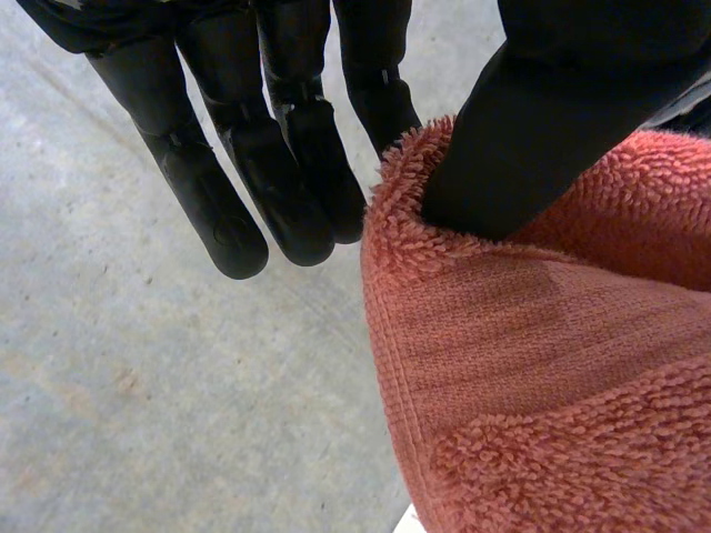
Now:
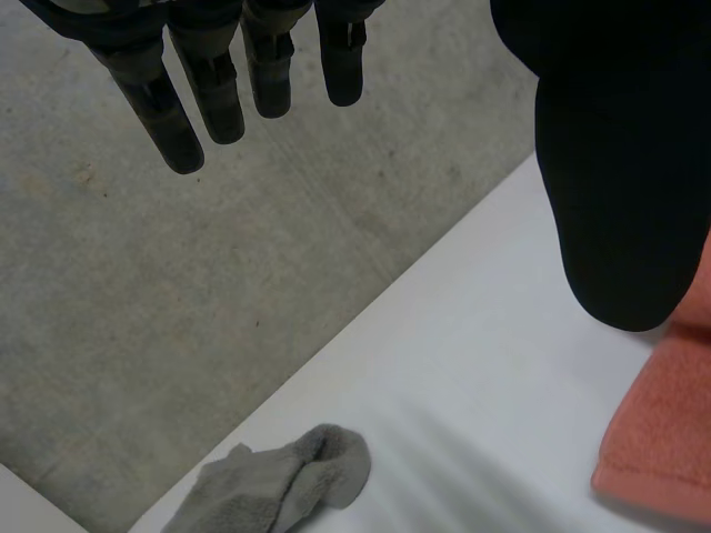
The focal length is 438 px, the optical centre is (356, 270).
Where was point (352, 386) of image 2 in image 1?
out of view
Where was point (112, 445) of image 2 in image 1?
out of view
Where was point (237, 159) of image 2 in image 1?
[274, 331]
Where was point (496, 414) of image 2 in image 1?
out of view
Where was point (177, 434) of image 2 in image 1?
out of view
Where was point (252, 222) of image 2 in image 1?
[299, 393]
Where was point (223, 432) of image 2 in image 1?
out of view
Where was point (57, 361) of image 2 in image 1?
out of view
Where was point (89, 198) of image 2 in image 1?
[133, 404]
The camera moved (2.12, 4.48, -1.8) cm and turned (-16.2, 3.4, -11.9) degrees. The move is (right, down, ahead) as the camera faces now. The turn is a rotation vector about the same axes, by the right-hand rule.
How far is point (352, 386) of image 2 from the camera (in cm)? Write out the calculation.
In image 1: out of view, so can't triangulate
Depth by eye: about 52.1 cm
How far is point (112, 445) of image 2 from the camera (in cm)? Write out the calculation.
In image 1: out of view, so can't triangulate
Depth by eye: about 61.1 cm
